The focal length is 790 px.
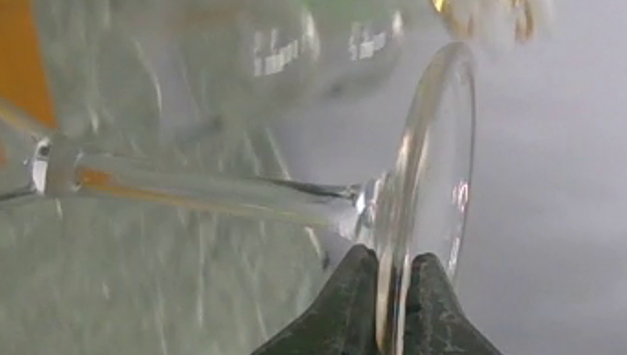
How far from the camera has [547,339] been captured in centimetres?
82.2

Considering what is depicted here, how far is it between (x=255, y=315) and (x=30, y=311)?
0.23 m

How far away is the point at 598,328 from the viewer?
78.9 centimetres

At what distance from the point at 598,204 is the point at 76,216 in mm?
463

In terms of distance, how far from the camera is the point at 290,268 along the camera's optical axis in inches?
30.58

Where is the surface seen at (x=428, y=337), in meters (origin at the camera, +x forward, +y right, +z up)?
(0.095, 0.014, -0.019)

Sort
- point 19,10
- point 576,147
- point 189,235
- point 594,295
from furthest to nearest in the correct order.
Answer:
point 594,295
point 576,147
point 189,235
point 19,10

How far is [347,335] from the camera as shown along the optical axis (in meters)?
0.10

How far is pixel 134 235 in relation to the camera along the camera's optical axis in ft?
2.02

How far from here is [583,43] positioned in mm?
679

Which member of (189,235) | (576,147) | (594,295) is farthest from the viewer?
(594,295)

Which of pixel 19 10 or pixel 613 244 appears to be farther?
pixel 613 244

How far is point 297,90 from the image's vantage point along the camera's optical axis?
36.3cm

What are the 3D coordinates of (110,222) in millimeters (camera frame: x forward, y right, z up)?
(600, -143, -32)

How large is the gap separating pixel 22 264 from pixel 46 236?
0.03 metres

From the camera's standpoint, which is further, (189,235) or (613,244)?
(613,244)

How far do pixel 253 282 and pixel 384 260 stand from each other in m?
0.60

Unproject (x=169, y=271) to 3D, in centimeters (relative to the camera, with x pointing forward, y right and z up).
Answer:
(63.8, -10.8, -7.3)

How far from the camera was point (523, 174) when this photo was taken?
2.478 ft

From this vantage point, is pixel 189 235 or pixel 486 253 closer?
pixel 189 235

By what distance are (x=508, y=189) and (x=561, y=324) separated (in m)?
0.16

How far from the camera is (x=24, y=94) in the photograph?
53.5 centimetres

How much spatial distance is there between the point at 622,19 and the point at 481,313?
35.3 cm
